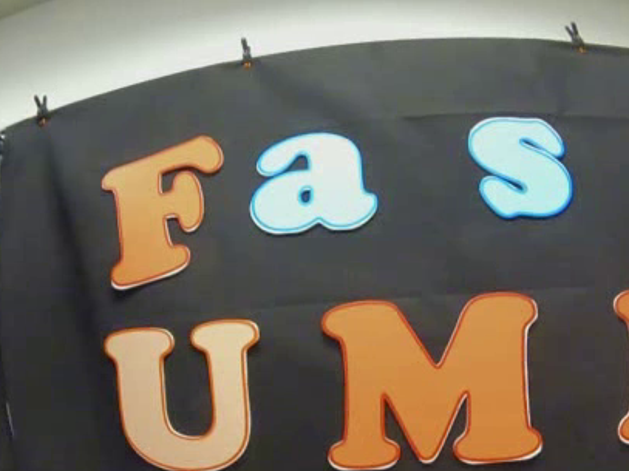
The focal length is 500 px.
depth reading for point [574, 309] ... 0.710 metres
farther-by point [391, 44] vs point [416, 309] ... 0.240 metres
farther from lens, point [147, 113] or point [102, 312] ... point [147, 113]
depth at point [482, 53] ... 0.955 metres
camera depth of point [430, 338] ... 0.755 metres
point [416, 309] ↔ point [147, 113] distance ... 0.804 metres
Euclidean point [574, 309]–point [391, 44] ... 0.713 metres
